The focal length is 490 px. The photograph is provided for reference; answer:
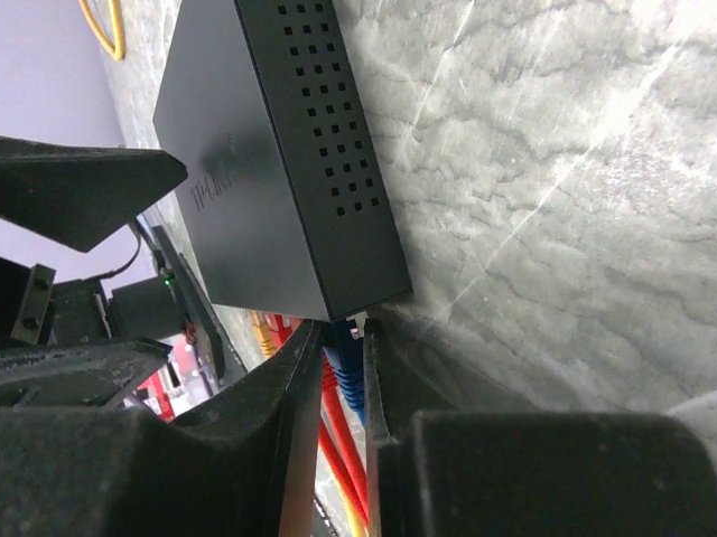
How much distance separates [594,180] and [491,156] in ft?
0.071

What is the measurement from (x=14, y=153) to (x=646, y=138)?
204mm

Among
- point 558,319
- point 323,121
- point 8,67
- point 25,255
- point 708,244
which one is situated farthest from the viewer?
point 25,255

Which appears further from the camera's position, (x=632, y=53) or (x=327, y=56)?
(x=327, y=56)

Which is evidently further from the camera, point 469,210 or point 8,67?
point 8,67

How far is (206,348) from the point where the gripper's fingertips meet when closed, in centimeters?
32.4

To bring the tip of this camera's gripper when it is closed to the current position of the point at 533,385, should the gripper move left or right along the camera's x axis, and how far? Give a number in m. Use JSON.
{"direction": "right", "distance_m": 0.040}

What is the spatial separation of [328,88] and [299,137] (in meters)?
0.015

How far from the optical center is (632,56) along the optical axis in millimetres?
64

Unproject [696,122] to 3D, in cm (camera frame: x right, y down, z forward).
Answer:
(4.2, -1.8, 6.0)

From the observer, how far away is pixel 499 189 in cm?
9.2

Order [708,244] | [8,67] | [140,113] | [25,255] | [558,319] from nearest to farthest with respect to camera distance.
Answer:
[708,244] < [558,319] < [140,113] < [8,67] < [25,255]

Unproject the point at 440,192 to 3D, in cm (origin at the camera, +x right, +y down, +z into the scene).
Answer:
(1.8, -1.7, 10.7)

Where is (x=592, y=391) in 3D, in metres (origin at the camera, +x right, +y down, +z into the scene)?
(0.042, 0.022, 0.087)

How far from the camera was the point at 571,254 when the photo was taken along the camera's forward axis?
82 millimetres

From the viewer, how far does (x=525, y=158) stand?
0.084m

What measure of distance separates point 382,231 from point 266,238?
3.8cm

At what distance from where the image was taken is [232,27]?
0.117 metres

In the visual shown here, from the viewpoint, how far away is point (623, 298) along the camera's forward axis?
76 mm

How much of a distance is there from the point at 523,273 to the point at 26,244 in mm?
739

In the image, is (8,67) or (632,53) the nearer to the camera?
(632,53)

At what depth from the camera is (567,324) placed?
87 mm

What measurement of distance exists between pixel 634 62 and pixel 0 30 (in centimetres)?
66.8

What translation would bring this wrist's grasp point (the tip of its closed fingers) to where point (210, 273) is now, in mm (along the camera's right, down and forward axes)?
(-64, -16, 76)

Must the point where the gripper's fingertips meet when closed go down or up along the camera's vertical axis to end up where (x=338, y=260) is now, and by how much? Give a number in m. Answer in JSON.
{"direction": "up", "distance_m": 0.020}

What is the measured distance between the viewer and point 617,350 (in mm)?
80

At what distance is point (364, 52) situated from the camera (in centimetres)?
11.6
